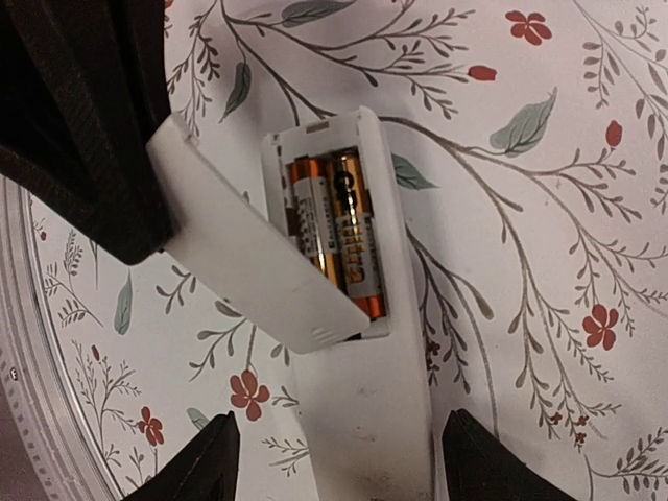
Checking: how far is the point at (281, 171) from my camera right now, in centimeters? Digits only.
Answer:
9.9
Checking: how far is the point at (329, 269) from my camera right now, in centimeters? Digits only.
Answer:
9.1
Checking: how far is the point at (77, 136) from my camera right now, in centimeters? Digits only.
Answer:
4.9
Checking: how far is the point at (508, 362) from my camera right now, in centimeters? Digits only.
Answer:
9.6
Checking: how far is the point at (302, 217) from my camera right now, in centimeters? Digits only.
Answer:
9.6
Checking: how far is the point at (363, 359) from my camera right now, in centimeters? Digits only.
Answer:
8.8
